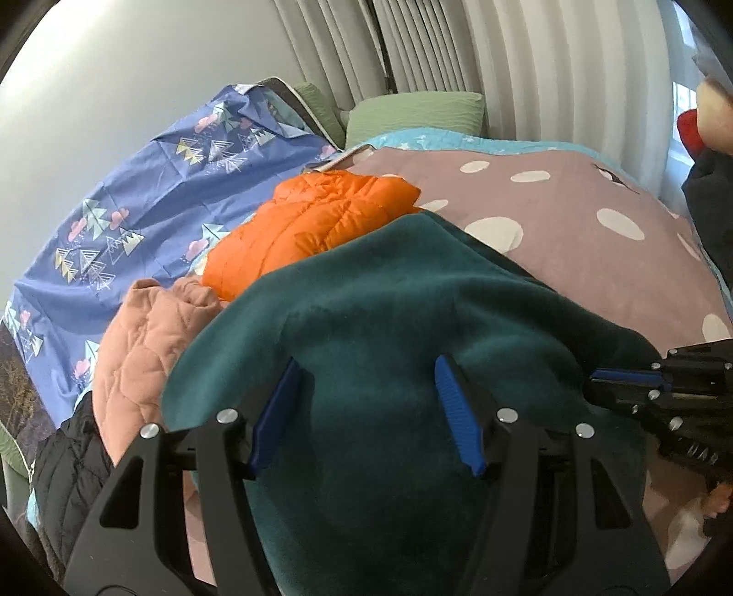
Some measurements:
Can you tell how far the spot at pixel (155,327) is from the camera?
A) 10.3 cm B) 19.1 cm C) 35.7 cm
B)
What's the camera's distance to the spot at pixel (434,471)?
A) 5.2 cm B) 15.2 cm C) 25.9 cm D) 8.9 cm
D)
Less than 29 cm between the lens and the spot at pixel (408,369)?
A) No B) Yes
B)
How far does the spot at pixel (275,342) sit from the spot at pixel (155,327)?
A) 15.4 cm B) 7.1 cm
A)
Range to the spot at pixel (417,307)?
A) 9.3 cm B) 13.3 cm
B)
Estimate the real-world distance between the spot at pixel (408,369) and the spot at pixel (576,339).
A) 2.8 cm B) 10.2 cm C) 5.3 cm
B)
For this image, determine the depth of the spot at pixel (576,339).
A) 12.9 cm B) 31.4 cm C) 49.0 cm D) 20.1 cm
A)
